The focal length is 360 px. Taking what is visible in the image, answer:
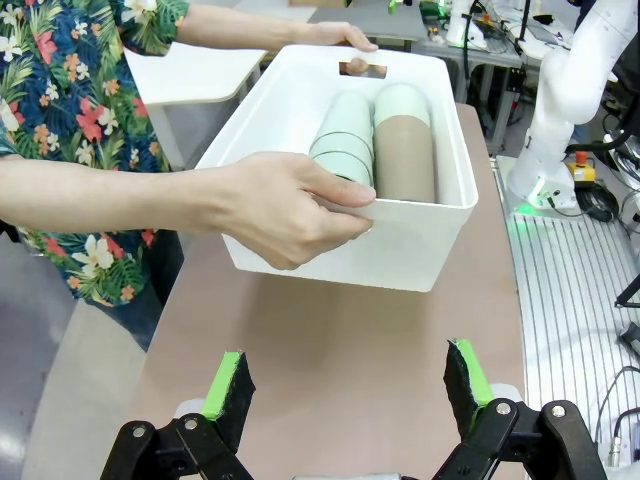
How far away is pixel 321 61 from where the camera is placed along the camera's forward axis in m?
0.53

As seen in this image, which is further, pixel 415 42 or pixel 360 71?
pixel 415 42

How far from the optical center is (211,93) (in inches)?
41.73

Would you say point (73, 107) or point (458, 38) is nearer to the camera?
point (73, 107)

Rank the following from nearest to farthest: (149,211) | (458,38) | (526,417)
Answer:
1. (526,417)
2. (149,211)
3. (458,38)

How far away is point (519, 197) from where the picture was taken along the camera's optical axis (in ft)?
2.93

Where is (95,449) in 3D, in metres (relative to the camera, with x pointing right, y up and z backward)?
(-0.988, -0.890, -1.190)

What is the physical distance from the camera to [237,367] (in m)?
0.12

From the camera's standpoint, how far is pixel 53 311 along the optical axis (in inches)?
65.08

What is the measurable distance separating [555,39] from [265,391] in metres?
2.49

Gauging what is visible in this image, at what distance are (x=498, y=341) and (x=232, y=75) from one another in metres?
1.13

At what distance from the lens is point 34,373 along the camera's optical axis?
4.621 ft

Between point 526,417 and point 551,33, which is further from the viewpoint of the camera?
point 551,33

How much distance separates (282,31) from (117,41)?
0.28m

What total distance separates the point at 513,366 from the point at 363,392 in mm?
241

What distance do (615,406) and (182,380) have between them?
2.786 feet

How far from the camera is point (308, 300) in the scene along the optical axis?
587mm

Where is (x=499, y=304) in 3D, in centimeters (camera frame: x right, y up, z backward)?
(30.2, -9.8, -55.9)

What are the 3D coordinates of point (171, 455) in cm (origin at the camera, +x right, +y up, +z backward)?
(-4.2, -5.9, -8.4)

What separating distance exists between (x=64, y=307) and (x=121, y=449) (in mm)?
2134

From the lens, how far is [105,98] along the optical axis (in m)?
0.46

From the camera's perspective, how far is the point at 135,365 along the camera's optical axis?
145.4 centimetres

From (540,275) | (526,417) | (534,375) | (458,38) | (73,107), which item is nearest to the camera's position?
(526,417)
